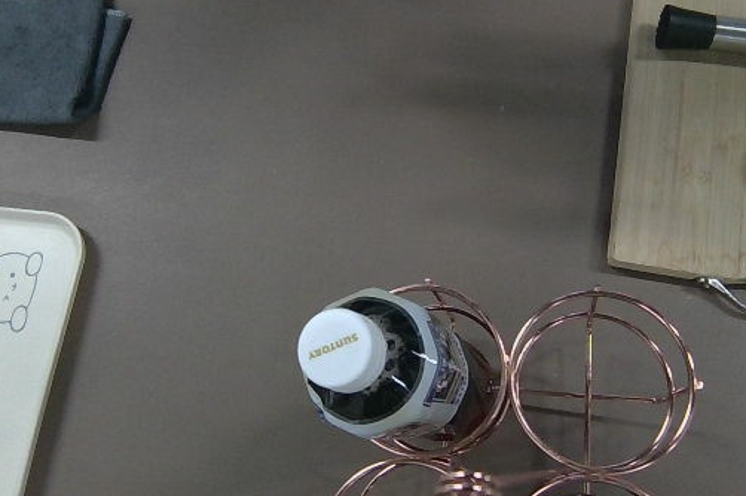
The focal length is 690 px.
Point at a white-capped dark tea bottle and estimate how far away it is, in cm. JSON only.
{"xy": [415, 379], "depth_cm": 31.7}
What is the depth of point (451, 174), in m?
0.519
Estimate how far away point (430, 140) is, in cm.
52.8
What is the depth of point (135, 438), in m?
0.474
